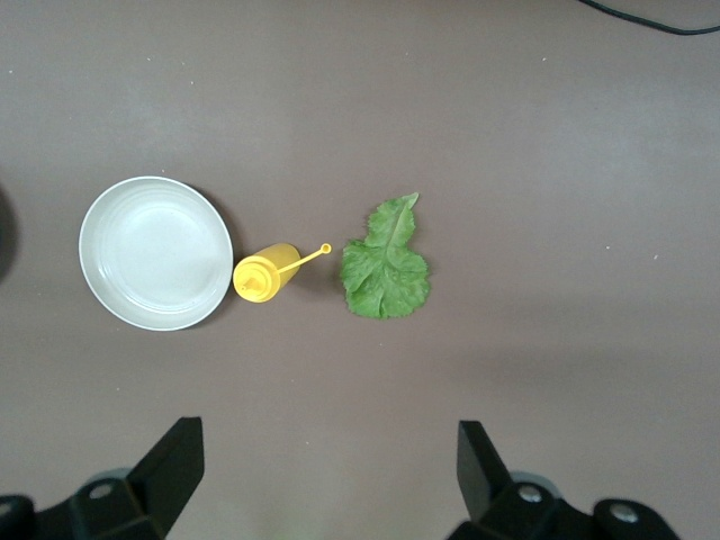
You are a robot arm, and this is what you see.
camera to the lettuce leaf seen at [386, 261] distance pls Looks like 553 mm.
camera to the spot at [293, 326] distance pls Looks like 589 mm.
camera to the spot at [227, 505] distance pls Looks like 641 mm.
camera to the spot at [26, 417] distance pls Looks like 623 mm.
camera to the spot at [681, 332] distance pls Looks like 577 mm.
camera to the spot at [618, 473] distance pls Looks like 616 mm.
